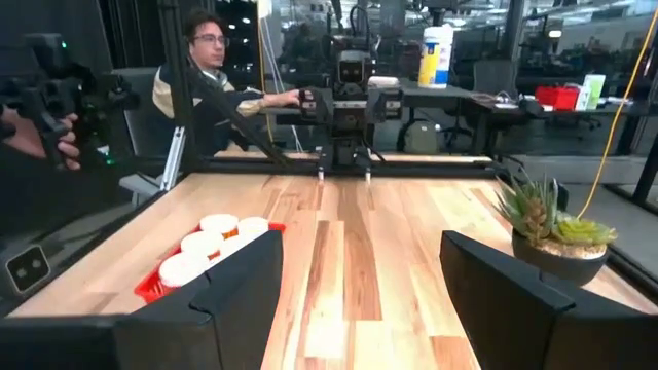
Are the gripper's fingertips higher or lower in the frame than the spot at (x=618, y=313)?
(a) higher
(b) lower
a
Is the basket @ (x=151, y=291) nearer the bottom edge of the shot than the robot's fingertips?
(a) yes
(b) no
a
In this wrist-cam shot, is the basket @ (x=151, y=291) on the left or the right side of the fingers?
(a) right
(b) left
b
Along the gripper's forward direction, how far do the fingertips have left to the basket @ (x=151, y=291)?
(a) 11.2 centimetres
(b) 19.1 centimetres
b
